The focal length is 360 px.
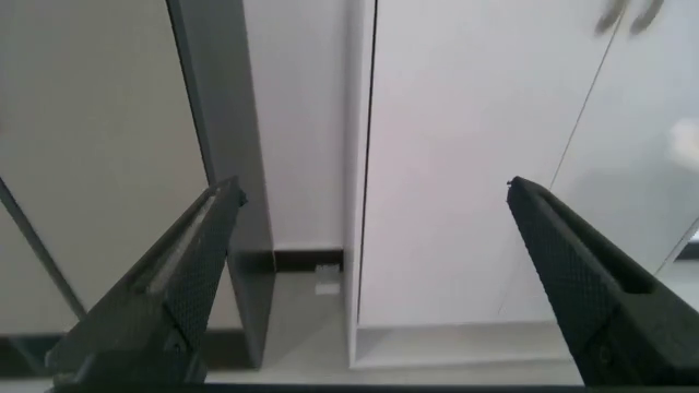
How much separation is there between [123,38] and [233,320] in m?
0.457

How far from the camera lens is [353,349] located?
66.9 centimetres

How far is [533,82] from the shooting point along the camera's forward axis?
15.07 inches

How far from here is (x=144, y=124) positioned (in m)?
0.390

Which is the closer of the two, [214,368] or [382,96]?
[382,96]

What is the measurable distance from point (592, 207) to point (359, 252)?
34.9 centimetres

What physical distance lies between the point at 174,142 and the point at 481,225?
414 millimetres

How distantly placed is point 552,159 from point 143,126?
486 mm

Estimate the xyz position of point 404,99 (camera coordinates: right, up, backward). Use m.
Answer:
(0.061, 0.110, -0.389)

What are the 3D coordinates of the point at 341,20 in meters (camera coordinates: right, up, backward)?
(-0.013, 0.302, -0.592)

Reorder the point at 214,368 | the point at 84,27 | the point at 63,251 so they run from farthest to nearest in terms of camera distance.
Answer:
the point at 214,368, the point at 63,251, the point at 84,27

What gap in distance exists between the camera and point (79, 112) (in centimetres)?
37.6

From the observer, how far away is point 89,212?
454mm

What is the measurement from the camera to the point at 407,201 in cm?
47.7

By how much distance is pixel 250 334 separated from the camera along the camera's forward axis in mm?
639

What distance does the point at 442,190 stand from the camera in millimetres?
466

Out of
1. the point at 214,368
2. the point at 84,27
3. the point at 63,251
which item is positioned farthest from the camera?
the point at 214,368

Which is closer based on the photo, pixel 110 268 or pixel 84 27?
pixel 84 27

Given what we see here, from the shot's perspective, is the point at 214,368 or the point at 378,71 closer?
the point at 378,71

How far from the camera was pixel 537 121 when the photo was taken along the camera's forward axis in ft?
1.347

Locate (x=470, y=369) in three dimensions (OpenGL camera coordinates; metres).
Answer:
(0.233, -0.324, -0.681)

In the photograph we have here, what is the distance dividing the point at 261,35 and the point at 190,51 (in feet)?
0.880

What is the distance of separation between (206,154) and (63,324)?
1.409ft
